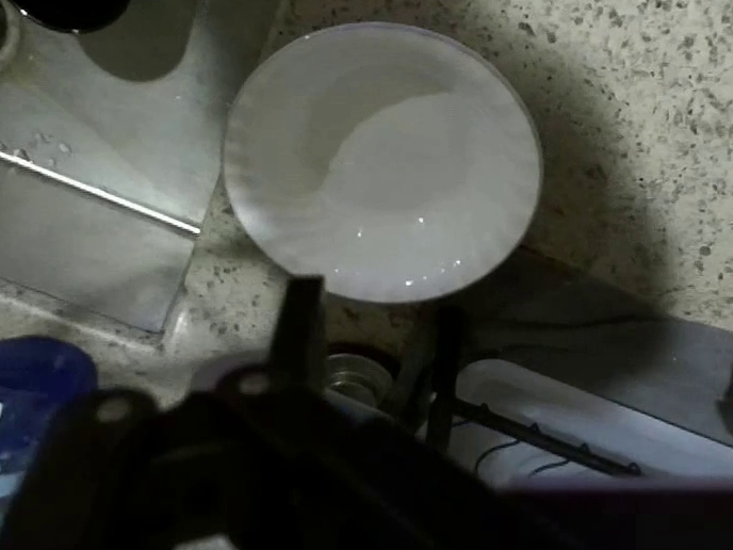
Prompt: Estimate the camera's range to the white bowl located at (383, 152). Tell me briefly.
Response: Looking through the camera, the white bowl located at (383, 152) is about 47.2 centimeters away.

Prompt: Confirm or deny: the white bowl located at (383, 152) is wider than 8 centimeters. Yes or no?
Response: Yes

